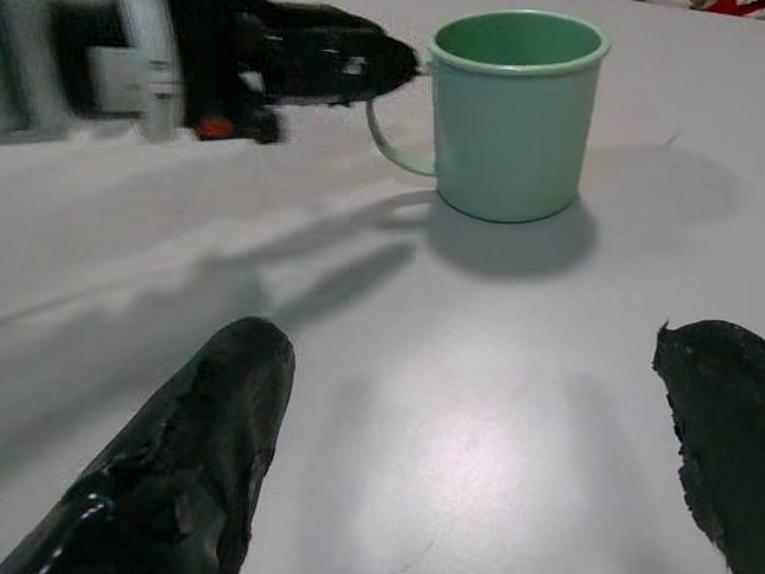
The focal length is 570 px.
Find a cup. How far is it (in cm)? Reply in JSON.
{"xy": [513, 72], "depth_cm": 23.5}
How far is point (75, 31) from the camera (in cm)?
17.7
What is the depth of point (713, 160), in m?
0.339
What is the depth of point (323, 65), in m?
0.219
